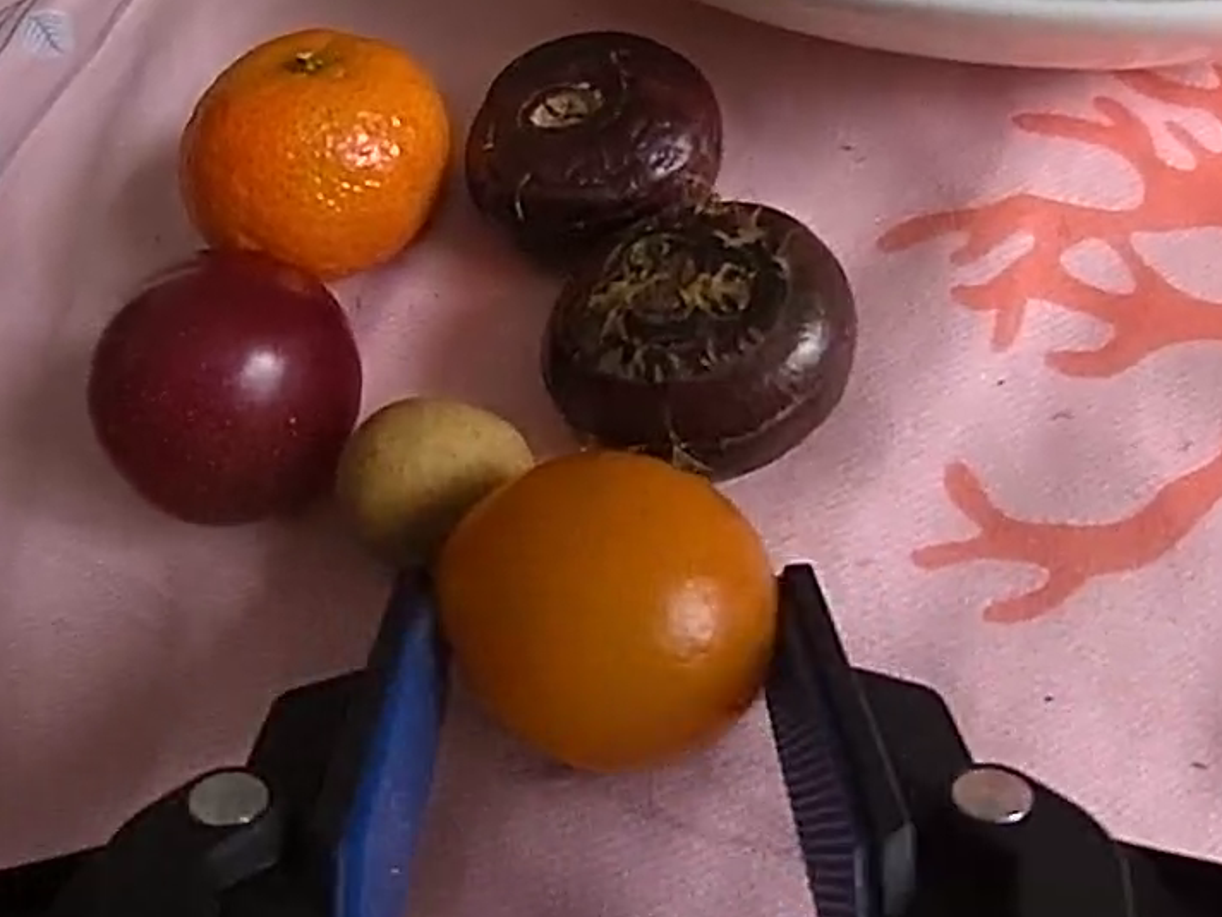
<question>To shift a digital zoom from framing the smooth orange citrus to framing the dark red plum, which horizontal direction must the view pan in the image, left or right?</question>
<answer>left</answer>
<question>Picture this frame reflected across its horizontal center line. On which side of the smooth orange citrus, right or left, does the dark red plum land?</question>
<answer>left</answer>
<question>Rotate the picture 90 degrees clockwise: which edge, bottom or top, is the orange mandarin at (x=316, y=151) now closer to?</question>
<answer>top</answer>
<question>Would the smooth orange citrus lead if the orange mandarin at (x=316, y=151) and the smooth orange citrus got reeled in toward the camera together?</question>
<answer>yes</answer>
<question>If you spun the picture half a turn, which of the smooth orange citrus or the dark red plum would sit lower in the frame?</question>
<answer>the dark red plum</answer>
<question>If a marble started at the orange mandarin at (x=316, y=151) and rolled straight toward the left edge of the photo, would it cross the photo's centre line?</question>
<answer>no</answer>
